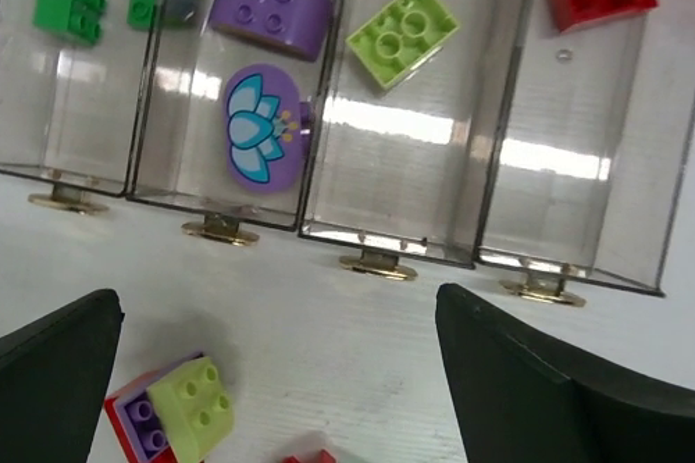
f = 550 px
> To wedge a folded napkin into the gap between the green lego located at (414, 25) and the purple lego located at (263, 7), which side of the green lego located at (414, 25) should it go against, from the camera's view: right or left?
left
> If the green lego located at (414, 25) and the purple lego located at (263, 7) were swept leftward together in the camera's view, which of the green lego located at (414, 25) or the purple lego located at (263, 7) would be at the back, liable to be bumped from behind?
the green lego
